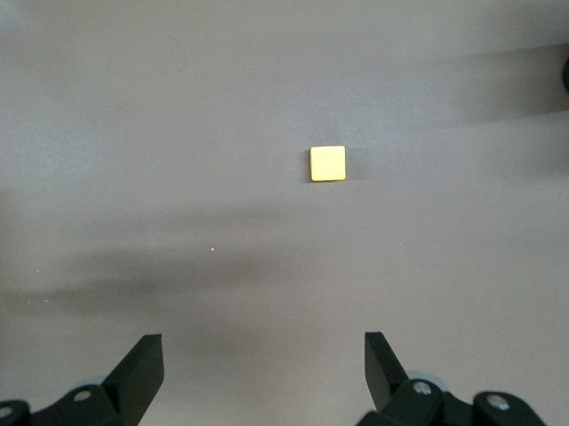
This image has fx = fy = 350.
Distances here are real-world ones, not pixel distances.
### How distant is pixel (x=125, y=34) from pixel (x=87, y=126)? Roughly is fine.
160 mm

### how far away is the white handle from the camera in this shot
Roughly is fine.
Not in view

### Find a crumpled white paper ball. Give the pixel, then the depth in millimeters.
No crumpled white paper ball visible

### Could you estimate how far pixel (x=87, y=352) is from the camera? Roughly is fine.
616 mm

